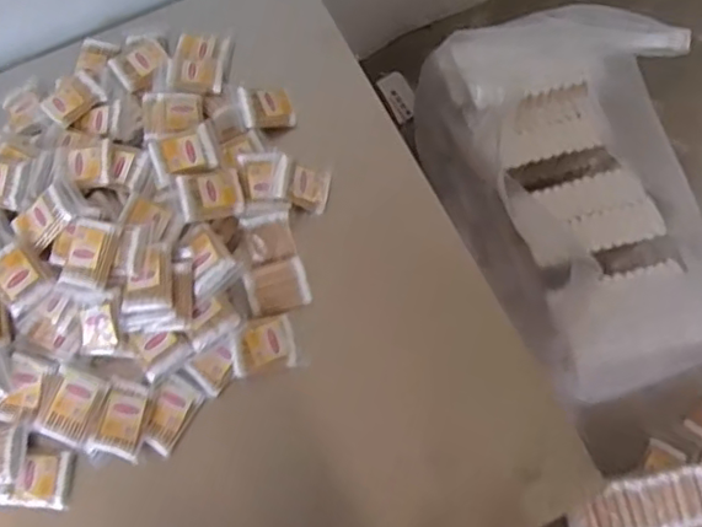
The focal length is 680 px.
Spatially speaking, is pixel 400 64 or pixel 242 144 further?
pixel 400 64

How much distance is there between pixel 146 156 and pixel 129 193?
1.93 inches

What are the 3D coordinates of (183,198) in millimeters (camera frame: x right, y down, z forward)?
(-200, -81, 784)

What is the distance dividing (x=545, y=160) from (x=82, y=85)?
704mm

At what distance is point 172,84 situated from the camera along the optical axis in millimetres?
854

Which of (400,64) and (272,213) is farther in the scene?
(400,64)

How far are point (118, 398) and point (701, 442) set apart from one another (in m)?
1.004

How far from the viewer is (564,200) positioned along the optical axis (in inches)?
42.24

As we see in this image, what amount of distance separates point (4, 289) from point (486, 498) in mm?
581

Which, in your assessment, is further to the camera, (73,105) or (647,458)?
(647,458)

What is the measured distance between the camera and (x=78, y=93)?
830 mm

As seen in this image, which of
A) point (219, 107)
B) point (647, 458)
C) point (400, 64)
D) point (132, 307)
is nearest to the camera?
point (132, 307)

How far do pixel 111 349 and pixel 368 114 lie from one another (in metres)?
0.433

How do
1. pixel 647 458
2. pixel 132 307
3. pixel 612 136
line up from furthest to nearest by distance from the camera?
pixel 647 458 > pixel 612 136 > pixel 132 307

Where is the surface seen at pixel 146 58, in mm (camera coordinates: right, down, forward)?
(-280, -282, 872)

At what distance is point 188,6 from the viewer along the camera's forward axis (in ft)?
3.058

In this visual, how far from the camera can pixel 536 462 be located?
0.807 meters

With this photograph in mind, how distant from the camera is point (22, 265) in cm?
75.7

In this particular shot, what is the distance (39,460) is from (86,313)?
16.5 cm

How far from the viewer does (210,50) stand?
0.904m

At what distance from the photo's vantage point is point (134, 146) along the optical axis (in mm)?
831

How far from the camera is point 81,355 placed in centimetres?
78.5

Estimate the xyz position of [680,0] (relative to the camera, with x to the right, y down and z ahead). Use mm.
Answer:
(734, -606, 1552)
